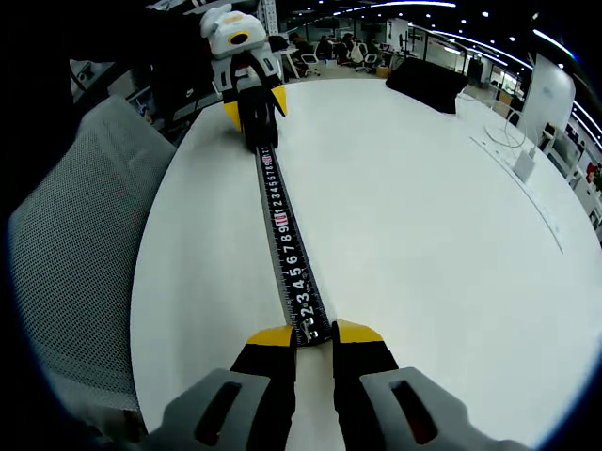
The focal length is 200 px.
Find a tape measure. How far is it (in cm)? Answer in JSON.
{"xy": [297, 287], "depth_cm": 13.4}
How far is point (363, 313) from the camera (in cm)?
12.9
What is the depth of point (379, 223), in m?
0.173
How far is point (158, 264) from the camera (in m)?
0.164
